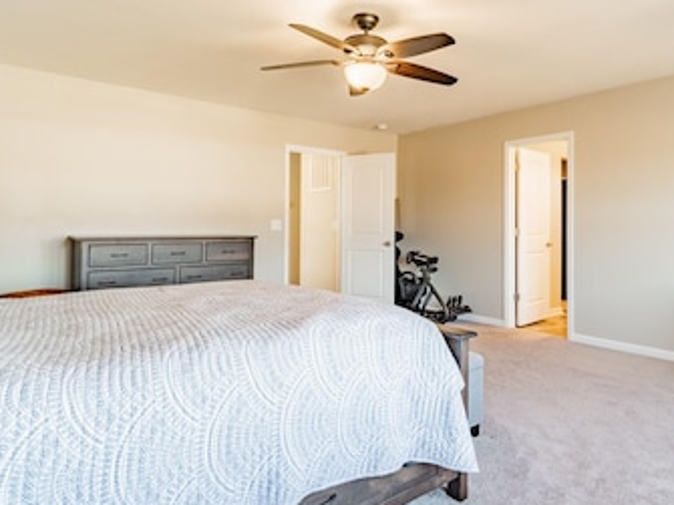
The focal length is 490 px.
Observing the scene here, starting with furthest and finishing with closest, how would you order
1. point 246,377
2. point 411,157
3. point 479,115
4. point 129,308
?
1. point 411,157
2. point 479,115
3. point 129,308
4. point 246,377

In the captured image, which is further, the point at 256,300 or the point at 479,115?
the point at 479,115

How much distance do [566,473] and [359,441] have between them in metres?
1.15

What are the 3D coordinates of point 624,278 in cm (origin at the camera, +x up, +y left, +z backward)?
(-23, -261, -408)

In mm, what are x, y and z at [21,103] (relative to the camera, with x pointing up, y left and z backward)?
(1217, 2457, -4285)

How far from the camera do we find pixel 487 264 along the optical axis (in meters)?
5.44

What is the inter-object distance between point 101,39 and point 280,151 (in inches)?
91.8

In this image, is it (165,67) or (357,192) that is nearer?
(165,67)

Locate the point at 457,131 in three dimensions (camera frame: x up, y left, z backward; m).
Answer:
(1.47, -1.50, -5.66)

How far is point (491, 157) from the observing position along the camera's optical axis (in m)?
5.26

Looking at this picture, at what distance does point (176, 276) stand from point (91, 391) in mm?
3303

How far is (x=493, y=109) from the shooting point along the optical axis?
16.2 feet

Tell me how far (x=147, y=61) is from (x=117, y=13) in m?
0.90

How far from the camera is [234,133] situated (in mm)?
5270

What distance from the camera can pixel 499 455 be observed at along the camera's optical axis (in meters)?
2.42

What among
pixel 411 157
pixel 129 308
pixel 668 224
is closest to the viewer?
pixel 129 308

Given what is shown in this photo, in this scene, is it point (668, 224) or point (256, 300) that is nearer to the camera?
point (256, 300)

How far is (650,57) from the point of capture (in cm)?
319

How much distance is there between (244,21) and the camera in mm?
2987

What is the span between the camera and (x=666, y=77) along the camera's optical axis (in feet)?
11.9

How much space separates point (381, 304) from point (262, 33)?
204cm

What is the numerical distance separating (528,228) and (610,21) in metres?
3.02

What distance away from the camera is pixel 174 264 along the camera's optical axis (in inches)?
180
